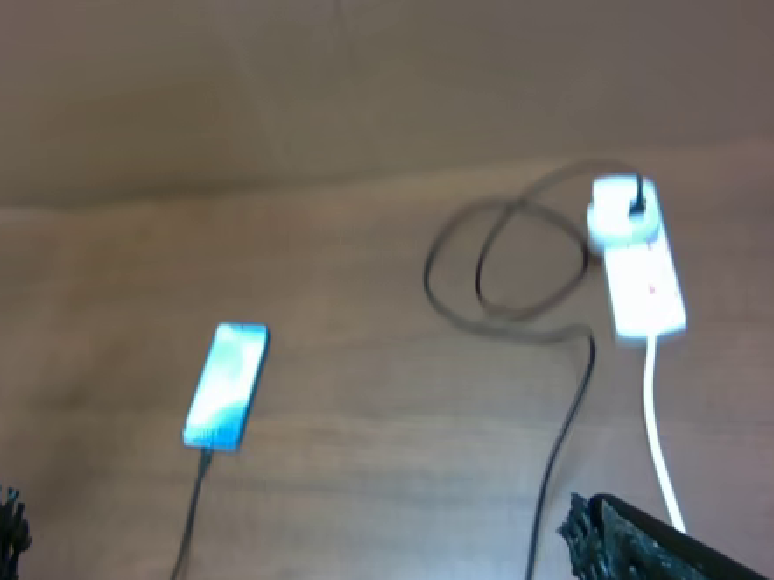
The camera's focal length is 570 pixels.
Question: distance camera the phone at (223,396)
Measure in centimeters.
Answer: 68.4

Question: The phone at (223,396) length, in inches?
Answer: 6.3

